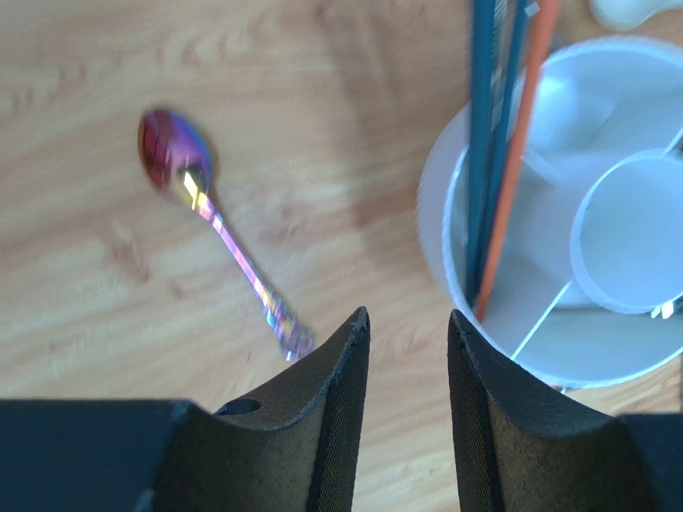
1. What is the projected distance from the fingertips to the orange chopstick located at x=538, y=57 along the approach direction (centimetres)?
about 6.8 centimetres
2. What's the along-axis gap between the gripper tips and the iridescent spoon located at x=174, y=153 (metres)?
about 0.120 metres
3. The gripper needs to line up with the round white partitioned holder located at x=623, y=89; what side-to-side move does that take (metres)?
right: 0.108 metres
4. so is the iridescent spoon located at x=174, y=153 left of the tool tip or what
yes
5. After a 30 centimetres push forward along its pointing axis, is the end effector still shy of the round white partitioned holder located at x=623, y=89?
no
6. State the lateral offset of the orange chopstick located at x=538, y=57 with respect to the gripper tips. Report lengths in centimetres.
right: 4.2 centimetres
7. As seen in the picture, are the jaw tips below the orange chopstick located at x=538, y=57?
yes
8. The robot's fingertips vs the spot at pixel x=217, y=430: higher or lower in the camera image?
higher
